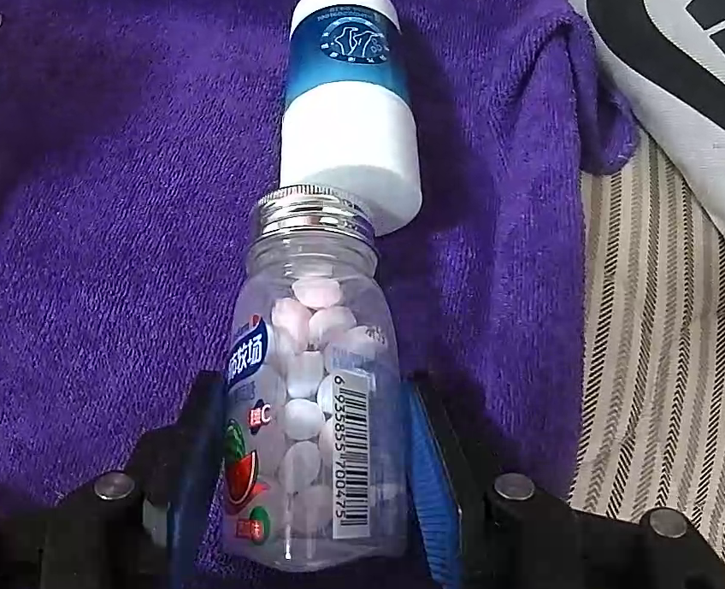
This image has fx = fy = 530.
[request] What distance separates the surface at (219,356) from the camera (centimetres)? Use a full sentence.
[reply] Measured from the camera, the surface at (219,356) is 13.0 centimetres away.
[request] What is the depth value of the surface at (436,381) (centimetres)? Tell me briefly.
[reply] The surface at (436,381) sits 13.1 centimetres from the camera.
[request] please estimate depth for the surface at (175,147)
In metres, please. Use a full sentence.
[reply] Along the camera's viewing axis, the surface at (175,147) is 0.154 metres out.
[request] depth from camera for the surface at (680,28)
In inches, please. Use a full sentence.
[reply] The camera is separated from the surface at (680,28) by 4.9 inches.
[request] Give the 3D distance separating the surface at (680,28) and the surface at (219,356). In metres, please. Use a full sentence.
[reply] The segment joining the surface at (680,28) and the surface at (219,356) has a length of 0.165 metres.
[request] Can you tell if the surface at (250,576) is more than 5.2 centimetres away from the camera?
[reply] yes
